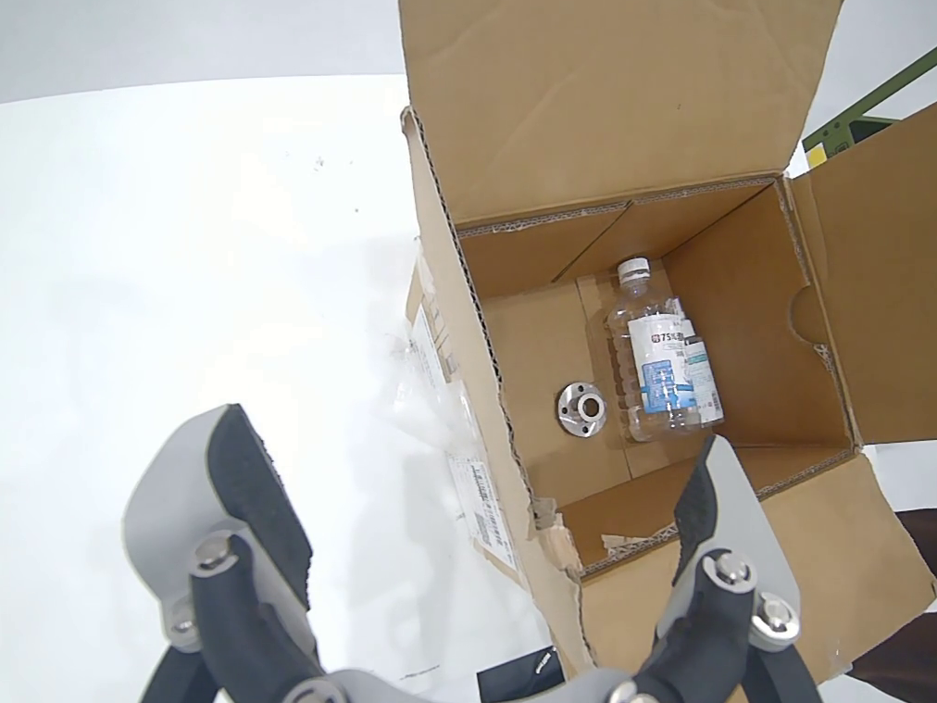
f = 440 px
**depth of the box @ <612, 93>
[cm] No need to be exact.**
The box @ <612, 93> sits about 25cm away.

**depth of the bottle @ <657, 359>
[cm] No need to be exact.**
The bottle @ <657, 359> sits about 41cm away.

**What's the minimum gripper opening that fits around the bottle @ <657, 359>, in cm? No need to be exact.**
Approximately 6cm.

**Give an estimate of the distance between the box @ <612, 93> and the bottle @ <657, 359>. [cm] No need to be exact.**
The distance is about 23cm.

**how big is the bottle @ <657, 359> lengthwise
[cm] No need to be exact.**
I'd say 18cm.

